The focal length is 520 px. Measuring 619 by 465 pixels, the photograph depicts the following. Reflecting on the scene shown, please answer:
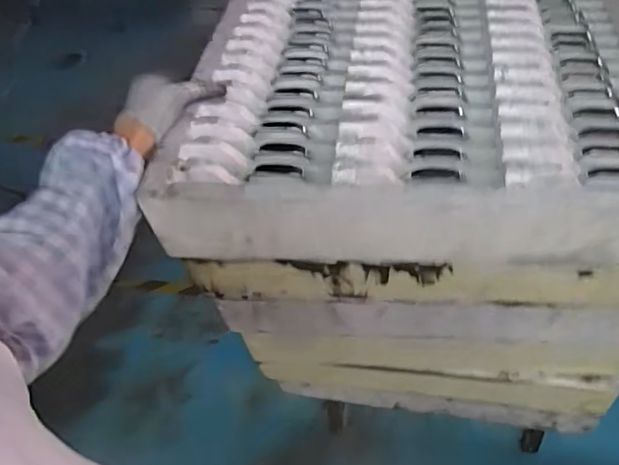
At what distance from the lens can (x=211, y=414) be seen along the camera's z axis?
4.806ft

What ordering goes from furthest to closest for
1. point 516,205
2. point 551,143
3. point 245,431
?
point 245,431
point 551,143
point 516,205

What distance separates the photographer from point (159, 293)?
1902mm

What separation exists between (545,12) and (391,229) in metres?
0.476

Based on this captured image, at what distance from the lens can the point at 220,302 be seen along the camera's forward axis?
66.7 cm

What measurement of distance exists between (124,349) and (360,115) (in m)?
1.404

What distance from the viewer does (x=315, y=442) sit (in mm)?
1348

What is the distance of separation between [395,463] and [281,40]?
1.032 m

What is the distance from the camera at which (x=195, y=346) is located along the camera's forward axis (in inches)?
65.35

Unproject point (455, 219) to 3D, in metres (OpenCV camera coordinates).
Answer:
(0.134, -0.012, 0.460)

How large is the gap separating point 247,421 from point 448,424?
0.540 metres

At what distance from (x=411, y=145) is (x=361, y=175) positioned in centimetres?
8.8

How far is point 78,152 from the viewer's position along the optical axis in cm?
54.5

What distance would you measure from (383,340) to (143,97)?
0.396 m

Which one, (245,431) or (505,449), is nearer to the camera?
(505,449)

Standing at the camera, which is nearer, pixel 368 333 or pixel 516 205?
pixel 516 205

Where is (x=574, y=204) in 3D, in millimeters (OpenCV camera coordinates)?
(236, -26, 436)

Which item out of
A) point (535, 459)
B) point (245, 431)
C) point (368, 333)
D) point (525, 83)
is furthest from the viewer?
point (245, 431)

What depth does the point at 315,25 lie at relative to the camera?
0.761m

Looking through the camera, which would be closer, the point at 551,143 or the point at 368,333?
the point at 551,143

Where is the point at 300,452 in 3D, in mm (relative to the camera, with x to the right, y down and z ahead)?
(-19, 579, 1335)

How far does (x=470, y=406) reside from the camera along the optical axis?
31.17 inches

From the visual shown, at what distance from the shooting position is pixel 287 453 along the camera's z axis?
1.338 meters
